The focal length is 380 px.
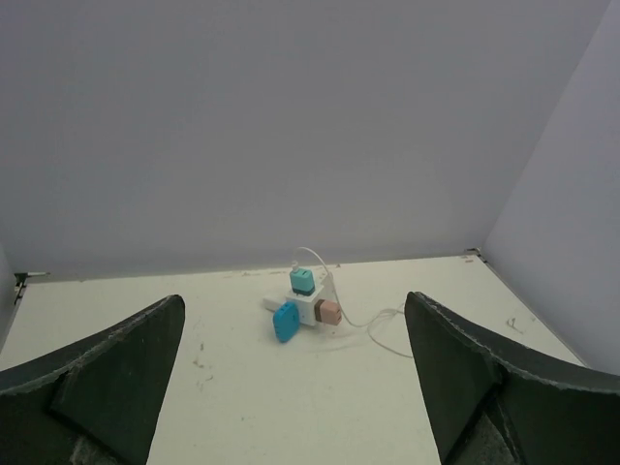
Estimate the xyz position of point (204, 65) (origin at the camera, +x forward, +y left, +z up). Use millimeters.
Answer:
(616, 183, 280)

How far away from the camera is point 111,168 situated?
26.42 inches

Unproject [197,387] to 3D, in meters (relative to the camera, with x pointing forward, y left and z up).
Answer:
(0.614, 0.195, -0.248)

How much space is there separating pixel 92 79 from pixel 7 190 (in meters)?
0.253

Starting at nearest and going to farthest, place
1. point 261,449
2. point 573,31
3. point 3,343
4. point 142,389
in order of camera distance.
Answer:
point 142,389 < point 261,449 < point 3,343 < point 573,31

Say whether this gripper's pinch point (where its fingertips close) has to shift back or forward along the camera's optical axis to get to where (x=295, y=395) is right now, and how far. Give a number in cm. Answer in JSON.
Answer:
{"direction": "forward", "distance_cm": 48.8}

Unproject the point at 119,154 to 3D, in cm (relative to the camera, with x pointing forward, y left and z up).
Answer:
(66.1, 34.7, 14.3)

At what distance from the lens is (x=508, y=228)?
1.059m

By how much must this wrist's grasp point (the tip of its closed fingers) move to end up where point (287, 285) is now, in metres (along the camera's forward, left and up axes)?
(0.703, 0.057, -0.087)

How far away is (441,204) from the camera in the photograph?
3.218ft

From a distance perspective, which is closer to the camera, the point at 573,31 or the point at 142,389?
the point at 142,389

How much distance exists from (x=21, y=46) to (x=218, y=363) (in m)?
0.567

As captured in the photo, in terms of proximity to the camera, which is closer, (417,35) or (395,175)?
(417,35)

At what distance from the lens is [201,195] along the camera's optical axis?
2.478 ft

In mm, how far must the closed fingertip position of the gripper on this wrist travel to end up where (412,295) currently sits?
45

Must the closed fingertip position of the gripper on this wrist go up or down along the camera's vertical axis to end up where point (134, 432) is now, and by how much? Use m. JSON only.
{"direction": "down", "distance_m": 0.030}

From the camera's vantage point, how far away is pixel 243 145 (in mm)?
720

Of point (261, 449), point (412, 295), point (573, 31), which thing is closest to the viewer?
point (412, 295)

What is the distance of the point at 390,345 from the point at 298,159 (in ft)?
1.384

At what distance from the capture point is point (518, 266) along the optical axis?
1031 millimetres

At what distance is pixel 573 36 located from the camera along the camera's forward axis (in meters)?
0.795

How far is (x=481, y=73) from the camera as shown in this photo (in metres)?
0.781

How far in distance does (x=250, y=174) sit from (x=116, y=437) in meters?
0.692

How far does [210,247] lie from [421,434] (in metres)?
0.554

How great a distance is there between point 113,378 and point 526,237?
43.35 inches

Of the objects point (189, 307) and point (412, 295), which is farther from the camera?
point (189, 307)

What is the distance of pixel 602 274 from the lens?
831 mm
